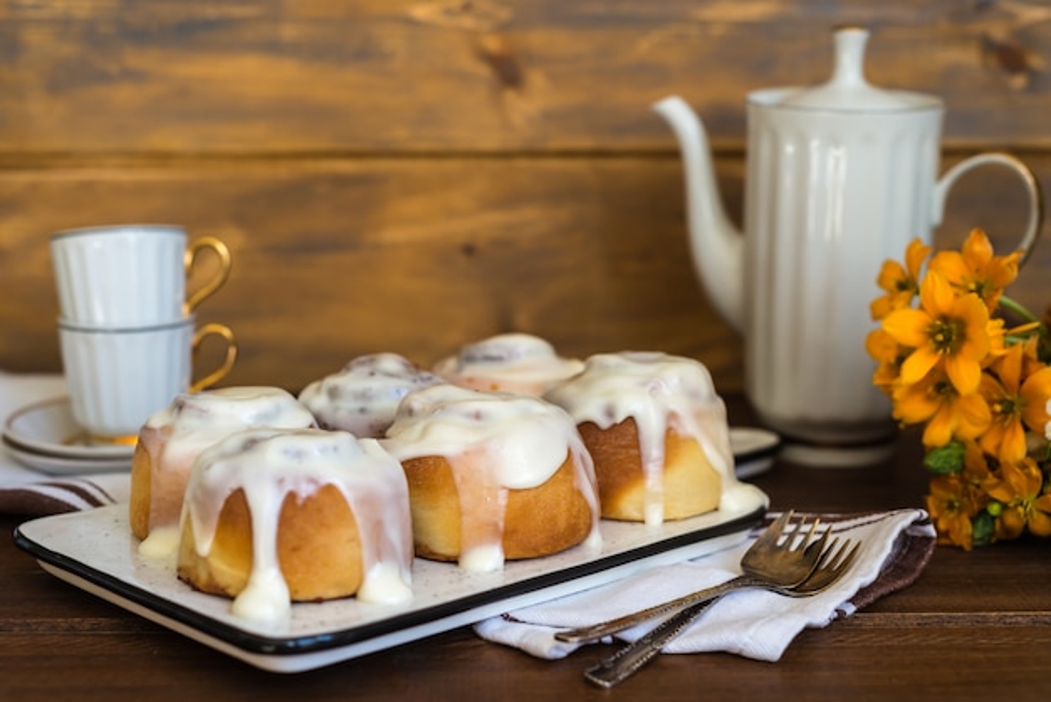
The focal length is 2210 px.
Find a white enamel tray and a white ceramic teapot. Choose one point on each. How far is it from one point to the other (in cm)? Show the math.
White enamel tray: pixel (358, 622), depth ~ 85.2 cm
White ceramic teapot: pixel (821, 240), depth ~ 115.8 cm
Gap across the image ~ 27.3 cm
Depth gap = 115.8 - 85.2 = 30.6 cm
Distance = sqrt(gap across the image**2 + depth gap**2) = sqrt(27.3**2 + 30.6**2) = 41.0 cm
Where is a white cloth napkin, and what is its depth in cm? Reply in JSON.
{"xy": [734, 610], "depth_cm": 91.0}
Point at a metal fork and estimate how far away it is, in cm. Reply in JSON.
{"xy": [695, 610], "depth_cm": 90.2}
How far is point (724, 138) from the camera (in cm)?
133.9
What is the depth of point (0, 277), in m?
1.345
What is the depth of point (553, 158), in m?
1.345
